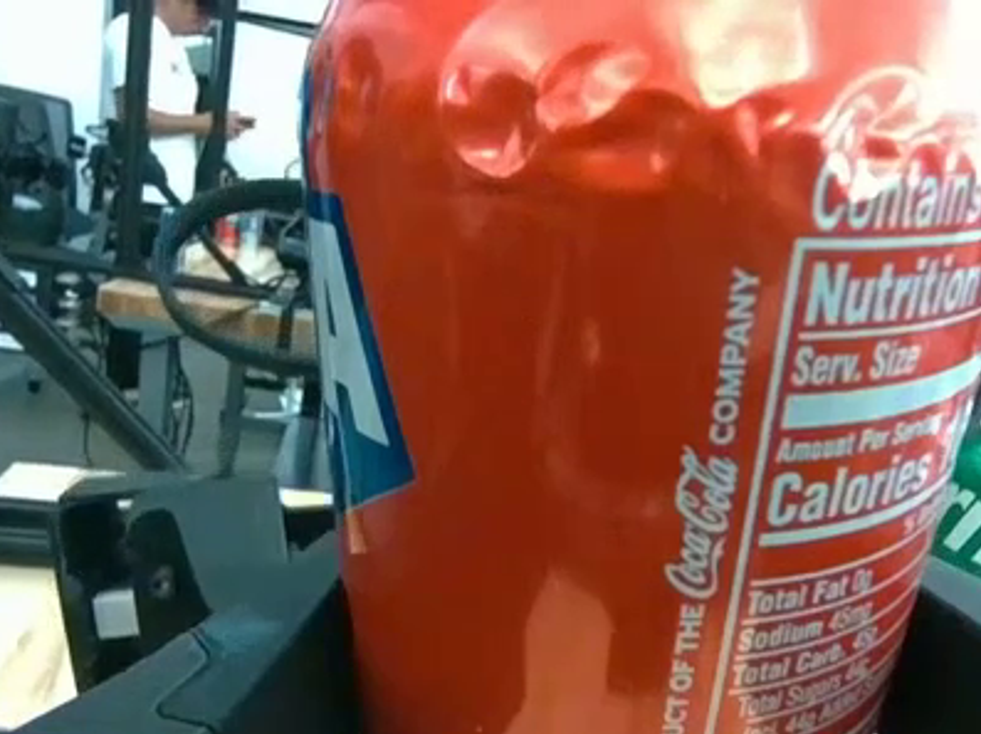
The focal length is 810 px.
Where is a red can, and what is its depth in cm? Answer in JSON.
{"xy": [668, 201], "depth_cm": 5.4}
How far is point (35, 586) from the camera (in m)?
0.57
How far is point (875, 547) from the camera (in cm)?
6.9
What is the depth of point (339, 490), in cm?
7.8
